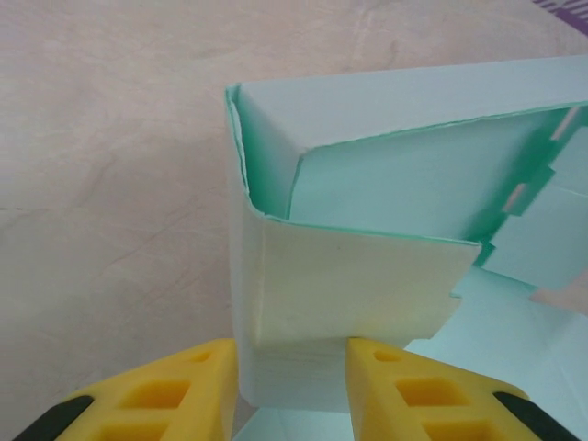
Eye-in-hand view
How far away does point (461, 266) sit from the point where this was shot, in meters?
From the viewpoint of this photo, point (461, 266) is 0.074 meters away.
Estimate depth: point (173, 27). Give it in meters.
Point (173, 27) has a depth from the camera of 0.311 meters.
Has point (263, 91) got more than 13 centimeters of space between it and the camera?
no
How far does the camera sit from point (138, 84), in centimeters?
Along the camera's viewing axis, point (138, 84) is 26.9 centimeters out.
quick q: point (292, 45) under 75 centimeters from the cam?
yes
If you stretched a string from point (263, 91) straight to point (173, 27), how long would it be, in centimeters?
Taking depth into account, point (263, 91) and point (173, 27) are 27.6 centimeters apart.
